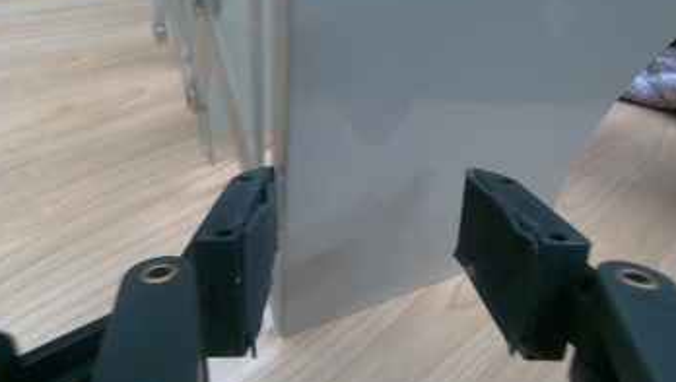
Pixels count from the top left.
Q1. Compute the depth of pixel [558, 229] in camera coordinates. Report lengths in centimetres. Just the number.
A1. 7.5

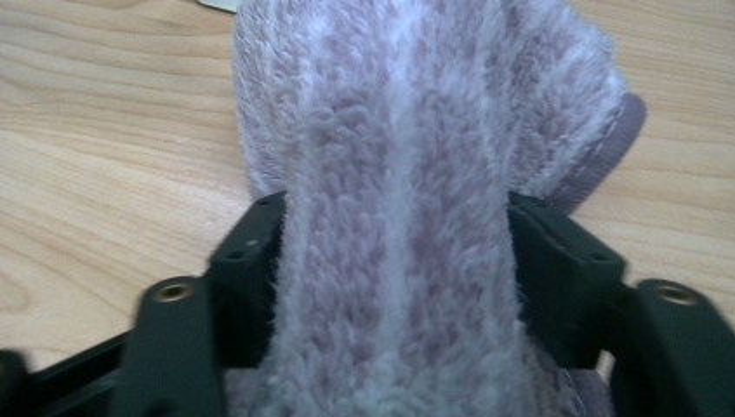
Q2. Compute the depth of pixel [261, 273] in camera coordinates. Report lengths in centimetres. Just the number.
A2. 7.0

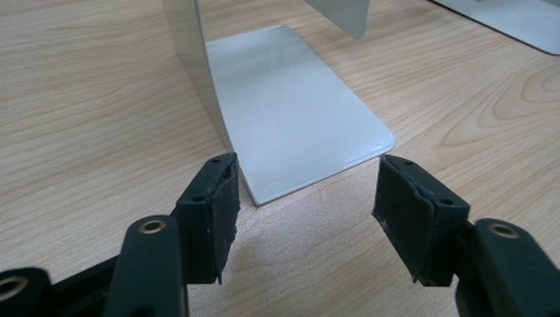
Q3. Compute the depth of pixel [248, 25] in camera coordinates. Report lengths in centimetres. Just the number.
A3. 22.4

